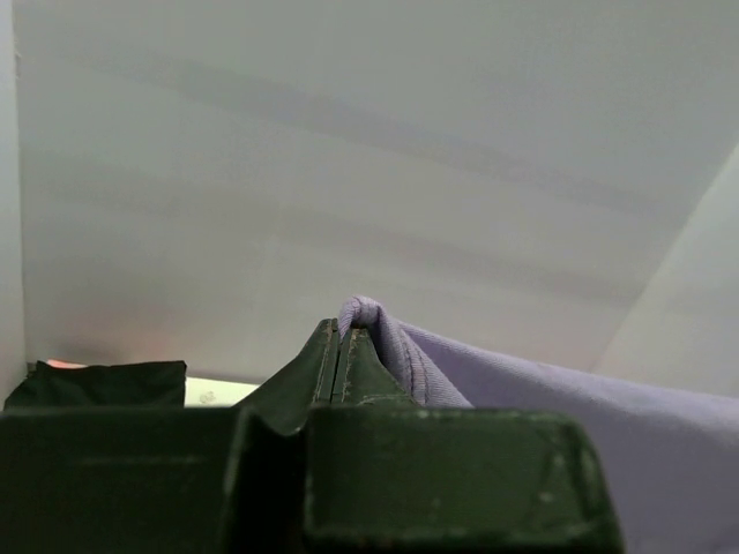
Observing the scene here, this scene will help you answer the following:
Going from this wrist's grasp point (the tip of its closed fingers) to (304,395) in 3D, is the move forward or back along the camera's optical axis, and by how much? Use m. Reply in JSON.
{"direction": "back", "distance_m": 0.064}

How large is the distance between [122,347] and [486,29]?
83.0 centimetres

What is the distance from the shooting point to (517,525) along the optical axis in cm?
3.0

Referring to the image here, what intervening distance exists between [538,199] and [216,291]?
0.624 m

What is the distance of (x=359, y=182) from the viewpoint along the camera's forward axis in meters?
0.773

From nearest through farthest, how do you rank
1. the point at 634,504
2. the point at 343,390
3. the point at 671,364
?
the point at 343,390, the point at 634,504, the point at 671,364

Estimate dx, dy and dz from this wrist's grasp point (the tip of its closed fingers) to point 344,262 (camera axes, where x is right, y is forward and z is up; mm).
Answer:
(-24, 691, 52)

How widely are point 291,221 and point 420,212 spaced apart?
23.2cm

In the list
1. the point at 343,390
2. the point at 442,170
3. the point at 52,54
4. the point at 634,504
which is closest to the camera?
the point at 343,390

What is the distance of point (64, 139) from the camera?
655 mm

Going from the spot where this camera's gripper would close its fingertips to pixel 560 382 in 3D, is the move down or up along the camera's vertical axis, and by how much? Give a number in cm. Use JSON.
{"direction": "down", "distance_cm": 2.3}

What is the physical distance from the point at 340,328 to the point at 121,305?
781 mm

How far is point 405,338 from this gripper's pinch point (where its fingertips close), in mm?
22

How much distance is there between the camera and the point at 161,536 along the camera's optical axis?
0.097 feet

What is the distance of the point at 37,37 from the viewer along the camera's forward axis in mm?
595

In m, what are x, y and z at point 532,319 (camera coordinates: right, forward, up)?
(0.379, 0.996, -0.083)

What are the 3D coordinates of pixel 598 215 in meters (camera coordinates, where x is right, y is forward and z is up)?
(0.475, 0.899, 0.132)

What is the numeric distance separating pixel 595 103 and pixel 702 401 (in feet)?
2.421

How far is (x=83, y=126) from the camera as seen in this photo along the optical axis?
653 mm

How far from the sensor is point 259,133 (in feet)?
2.312

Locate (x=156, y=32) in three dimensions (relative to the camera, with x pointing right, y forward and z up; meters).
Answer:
(-0.281, 0.616, 0.342)

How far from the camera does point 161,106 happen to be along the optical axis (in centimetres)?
66.0

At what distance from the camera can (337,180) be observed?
76.5 centimetres

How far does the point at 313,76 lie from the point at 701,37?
0.663m

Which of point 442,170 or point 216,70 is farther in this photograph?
point 442,170

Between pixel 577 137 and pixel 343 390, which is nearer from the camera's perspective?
pixel 343 390
